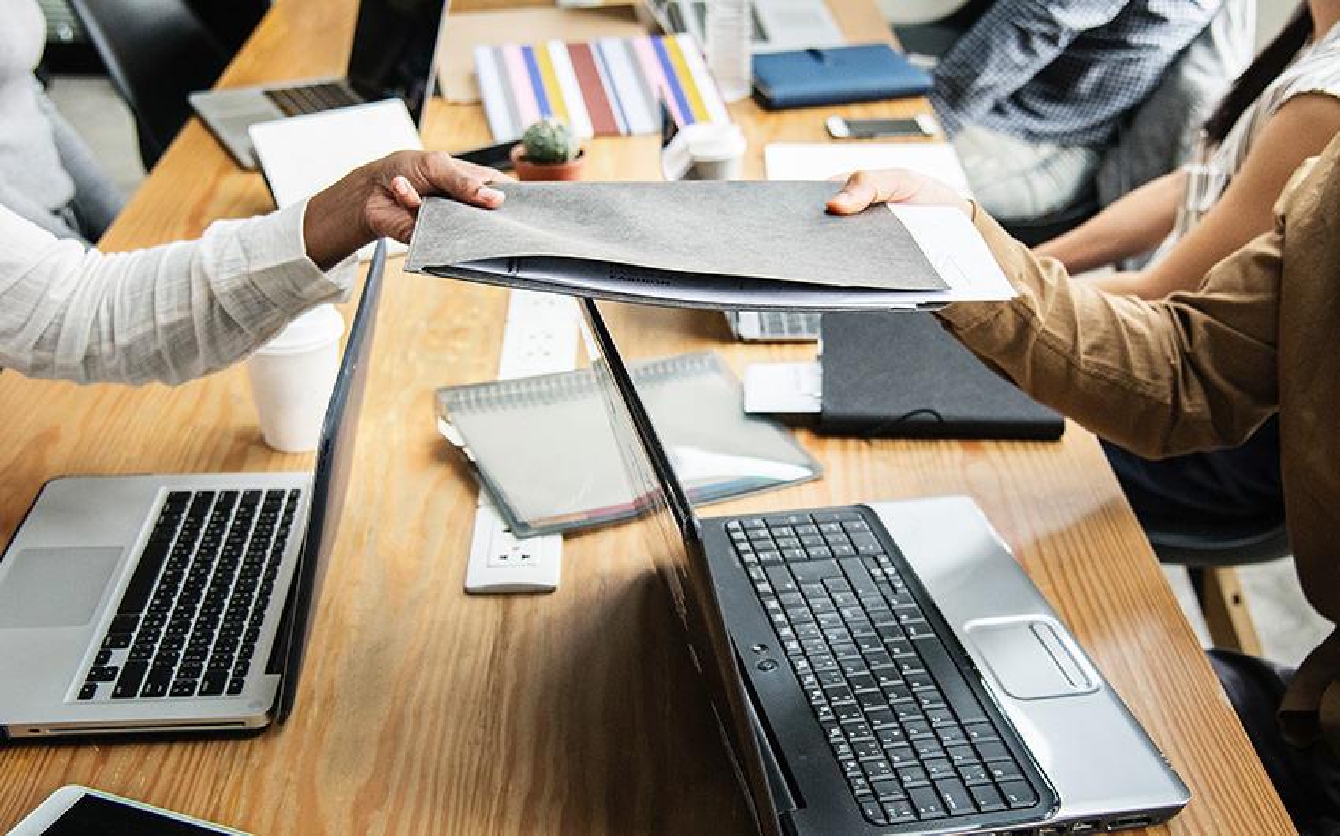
depth diff the electrical socket plate at pixel 525,357 - pixel 215,339: 0.147 m
distance from camera to the black laptop keyboard at pixel 878,671: 0.794 m
closer to camera (the silver laptop lid at pixel 333,480 vs the spiral notebook at pixel 582,450): the silver laptop lid
sensor-to-pixel 1162,622 distance: 0.859 m
point-to-point distance the silver laptop lid at pixel 333,480–the electrical socket plate at pixel 525,357: 0.328 m
pixel 451,464 observed depth: 0.972 m
viewer distance to pixel 303,279: 0.915 m
range the spiral notebook at pixel 582,450 to the black laptop keyboard at pixel 878,671: 0.255 m
